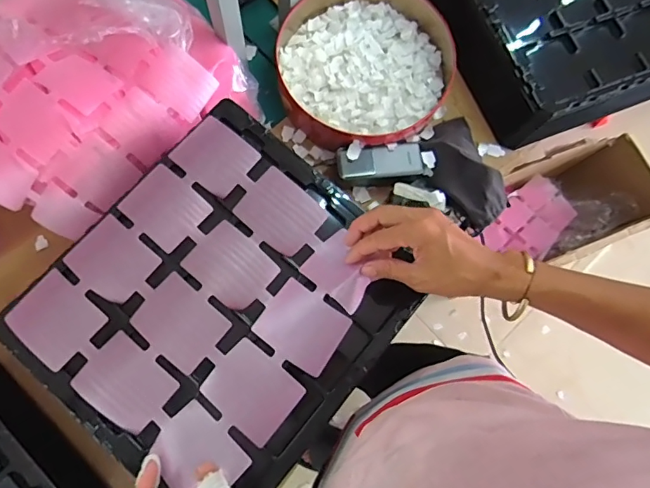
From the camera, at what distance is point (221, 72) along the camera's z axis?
0.641 meters

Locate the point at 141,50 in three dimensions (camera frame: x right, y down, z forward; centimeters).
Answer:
(-24.9, -26.2, 60.5)

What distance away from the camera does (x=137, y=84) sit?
1.959 feet

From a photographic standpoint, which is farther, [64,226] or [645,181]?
[645,181]

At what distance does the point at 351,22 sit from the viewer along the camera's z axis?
0.780 meters

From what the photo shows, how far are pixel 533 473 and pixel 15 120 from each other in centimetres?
63.5

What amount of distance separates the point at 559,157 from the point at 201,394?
1.169m

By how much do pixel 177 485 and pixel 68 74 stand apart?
502 mm

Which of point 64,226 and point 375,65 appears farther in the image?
point 375,65

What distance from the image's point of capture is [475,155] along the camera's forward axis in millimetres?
756

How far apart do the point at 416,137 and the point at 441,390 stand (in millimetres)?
397

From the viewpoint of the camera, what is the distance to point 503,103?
72.9 cm

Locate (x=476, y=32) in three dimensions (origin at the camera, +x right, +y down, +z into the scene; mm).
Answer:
(229, -326, 722)

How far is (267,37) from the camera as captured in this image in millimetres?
812

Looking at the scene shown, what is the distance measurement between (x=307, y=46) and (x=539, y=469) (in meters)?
0.690

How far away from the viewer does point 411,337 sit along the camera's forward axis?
148.6 centimetres

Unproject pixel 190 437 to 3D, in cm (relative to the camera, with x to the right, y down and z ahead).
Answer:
(-13.6, 19.2, 47.7)

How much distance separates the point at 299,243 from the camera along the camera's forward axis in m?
0.538

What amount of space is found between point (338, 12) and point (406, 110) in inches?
8.48

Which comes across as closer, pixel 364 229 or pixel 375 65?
pixel 364 229

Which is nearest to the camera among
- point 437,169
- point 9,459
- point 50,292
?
point 50,292

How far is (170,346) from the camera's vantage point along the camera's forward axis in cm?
49.8

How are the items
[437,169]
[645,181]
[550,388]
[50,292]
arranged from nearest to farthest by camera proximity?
1. [50,292]
2. [437,169]
3. [645,181]
4. [550,388]
